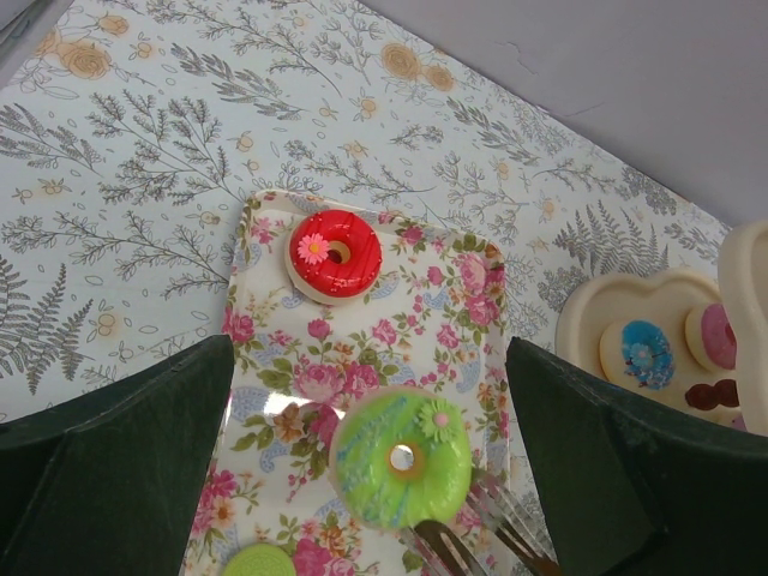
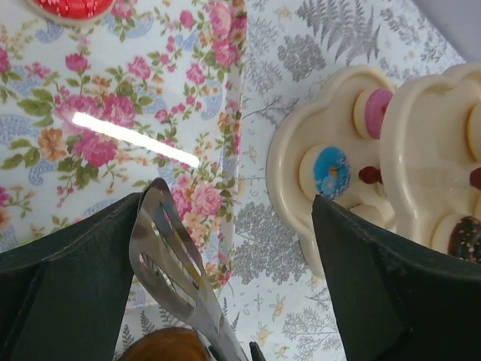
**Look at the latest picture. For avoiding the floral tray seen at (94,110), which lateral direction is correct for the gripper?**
Right.

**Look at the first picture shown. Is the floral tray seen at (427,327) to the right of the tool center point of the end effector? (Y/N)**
Y.

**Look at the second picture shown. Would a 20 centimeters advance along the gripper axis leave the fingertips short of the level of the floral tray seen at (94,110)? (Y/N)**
N.

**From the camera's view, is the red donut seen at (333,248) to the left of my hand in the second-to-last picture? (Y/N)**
Y.

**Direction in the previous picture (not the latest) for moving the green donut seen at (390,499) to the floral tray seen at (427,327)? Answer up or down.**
Up.

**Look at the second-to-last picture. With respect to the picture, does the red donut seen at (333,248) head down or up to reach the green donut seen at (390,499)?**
Down.

